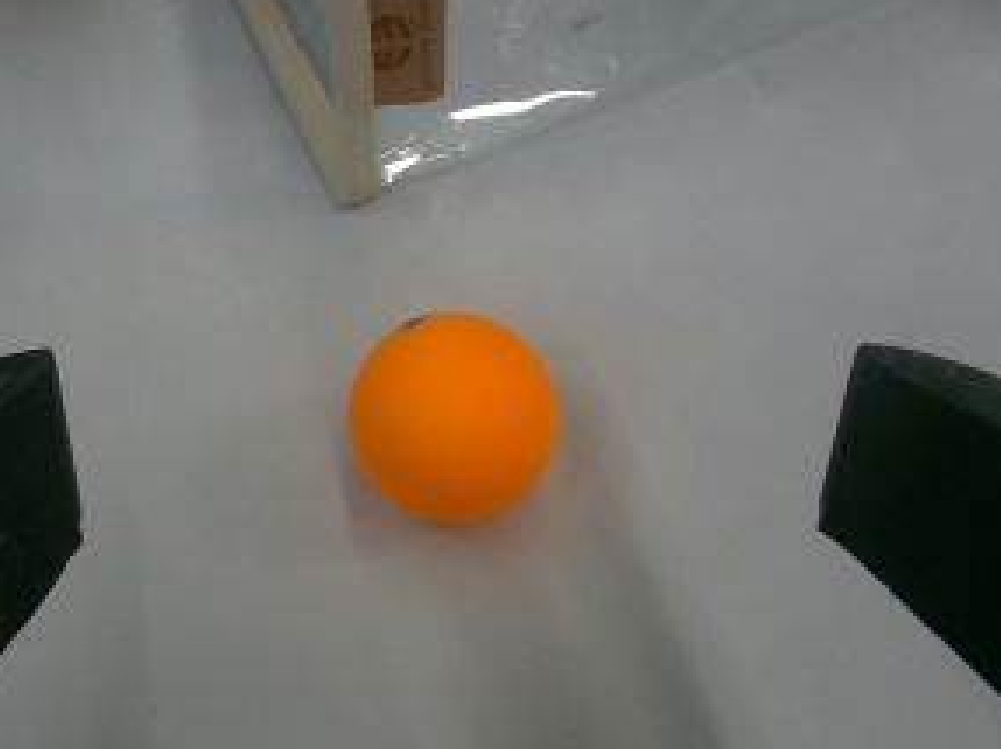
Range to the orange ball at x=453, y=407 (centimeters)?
13.3
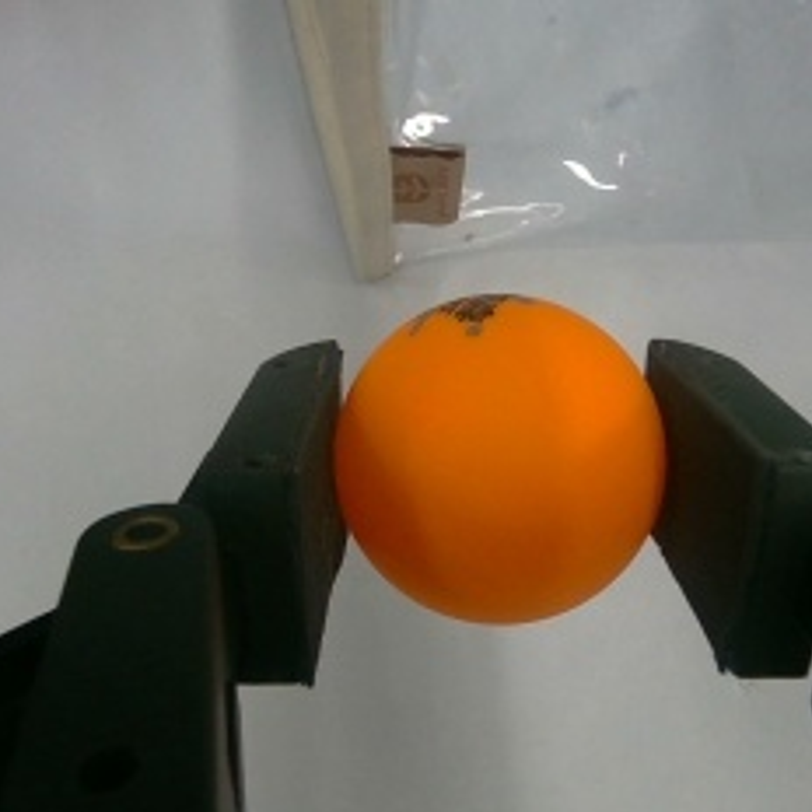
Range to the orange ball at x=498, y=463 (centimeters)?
8.7
